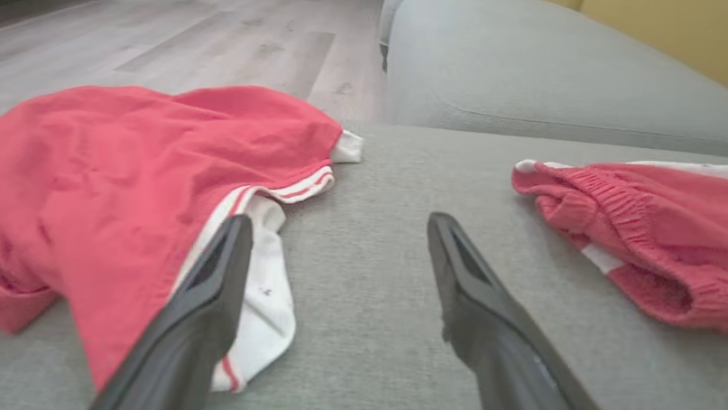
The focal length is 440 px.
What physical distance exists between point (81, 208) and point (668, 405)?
0.26 m

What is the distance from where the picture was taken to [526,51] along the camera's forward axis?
29.56 inches

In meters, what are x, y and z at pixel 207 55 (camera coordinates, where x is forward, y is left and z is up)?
(1.760, 0.645, 0.616)

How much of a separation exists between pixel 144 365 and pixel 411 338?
0.495ft

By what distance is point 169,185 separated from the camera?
0.22 metres

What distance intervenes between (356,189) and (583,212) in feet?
0.44

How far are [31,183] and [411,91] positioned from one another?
59.3 centimetres

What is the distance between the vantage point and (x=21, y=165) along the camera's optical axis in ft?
0.70

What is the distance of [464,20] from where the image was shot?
0.95 m

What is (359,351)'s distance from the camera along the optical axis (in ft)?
0.63

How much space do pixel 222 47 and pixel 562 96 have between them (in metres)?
1.65

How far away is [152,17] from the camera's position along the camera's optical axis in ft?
7.28

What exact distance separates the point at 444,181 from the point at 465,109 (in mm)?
310

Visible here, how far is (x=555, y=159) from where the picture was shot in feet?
1.21

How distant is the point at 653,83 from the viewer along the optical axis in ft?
2.19

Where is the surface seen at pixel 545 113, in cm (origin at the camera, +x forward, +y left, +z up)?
(59.0, -23.8, 12.1)

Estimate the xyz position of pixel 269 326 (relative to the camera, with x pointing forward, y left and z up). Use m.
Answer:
(0.187, 0.040, -0.052)

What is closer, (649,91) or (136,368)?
(136,368)

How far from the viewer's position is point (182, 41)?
74.99 inches

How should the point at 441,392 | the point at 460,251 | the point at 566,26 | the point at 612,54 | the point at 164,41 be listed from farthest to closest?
1. the point at 164,41
2. the point at 566,26
3. the point at 612,54
4. the point at 441,392
5. the point at 460,251

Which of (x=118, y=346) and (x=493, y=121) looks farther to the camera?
(x=493, y=121)

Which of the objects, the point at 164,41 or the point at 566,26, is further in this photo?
the point at 164,41

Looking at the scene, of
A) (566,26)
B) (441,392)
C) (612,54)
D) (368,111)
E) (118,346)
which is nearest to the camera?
(118,346)
